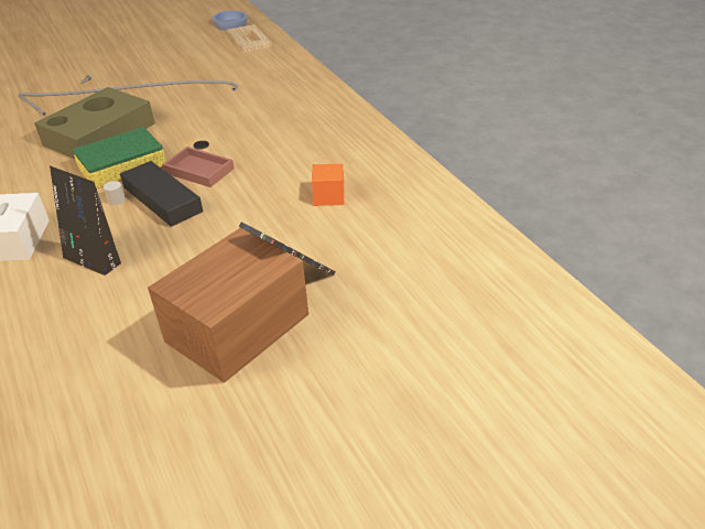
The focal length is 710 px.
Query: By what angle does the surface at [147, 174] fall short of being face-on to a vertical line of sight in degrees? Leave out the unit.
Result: 0
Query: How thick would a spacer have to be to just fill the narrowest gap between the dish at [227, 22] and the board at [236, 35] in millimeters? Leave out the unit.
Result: 6
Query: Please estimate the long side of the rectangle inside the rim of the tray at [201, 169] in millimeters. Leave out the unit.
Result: 63
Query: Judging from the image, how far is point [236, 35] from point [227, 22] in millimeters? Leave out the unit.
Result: 44
